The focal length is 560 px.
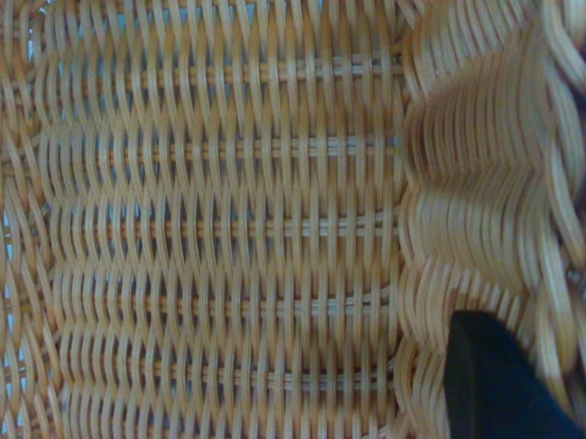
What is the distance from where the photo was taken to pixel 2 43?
0.642ft
